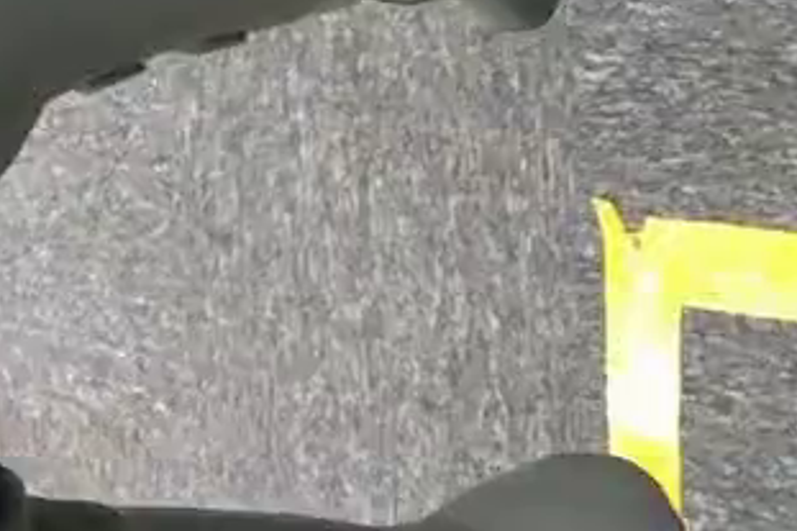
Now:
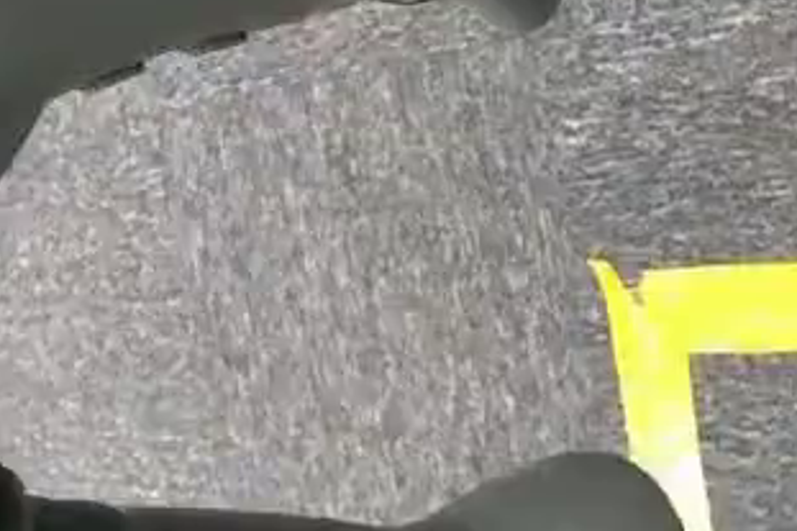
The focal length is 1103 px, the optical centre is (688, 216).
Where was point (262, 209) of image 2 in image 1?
[262, 90]
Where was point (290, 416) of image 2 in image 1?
[268, 300]
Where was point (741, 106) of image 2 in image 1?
[770, 69]
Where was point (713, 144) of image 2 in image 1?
[735, 103]
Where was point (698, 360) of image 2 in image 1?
[690, 314]
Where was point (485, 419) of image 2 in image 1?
[467, 335]
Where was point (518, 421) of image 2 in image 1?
[500, 344]
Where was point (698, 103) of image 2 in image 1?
[726, 59]
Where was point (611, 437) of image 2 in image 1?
[590, 373]
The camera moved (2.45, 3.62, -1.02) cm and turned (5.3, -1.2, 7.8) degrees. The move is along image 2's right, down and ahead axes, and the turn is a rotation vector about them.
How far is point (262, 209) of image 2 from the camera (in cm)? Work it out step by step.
Match in image 1: (262, 90)
Lens distortion: small
With the camera's turn undone = (262, 90) rotated by (-5.3, 1.2, -7.8) degrees = (284, 249)
Parallax in y = 249 − 209 = 40 px
Pixels from centre = 249 − 216 = 33 px
Depth = (focal length × move down − pixels from centre × move ahead) ÷ parallax = (1103 × 3.62 − 33 × (-1.02)) ÷ 40 = (3992.86 − (-33.66)) ÷ 40 = 4026.52 ÷ 40 = 100.7 cm
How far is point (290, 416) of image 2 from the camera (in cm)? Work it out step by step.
Match in image 1: (268, 300)
Lens distortion: small
With the camera's turn undone = (268, 300) rotated by (-5.3, 1.2, -7.8) degrees = (311, 458)
Parallax in y = 458 − 416 = 42 px
Pixels from centre = 458 − 216 = 242 px
Depth = (focal length × move down − pixels from centre × move ahead) ÷ parallax = (1103 × 3.62 − 242 × (-1.02)) ÷ 42 = (3992.86 − (-246.84)) ÷ 42 = 4239.7 ÷ 42 = 100.9 cm
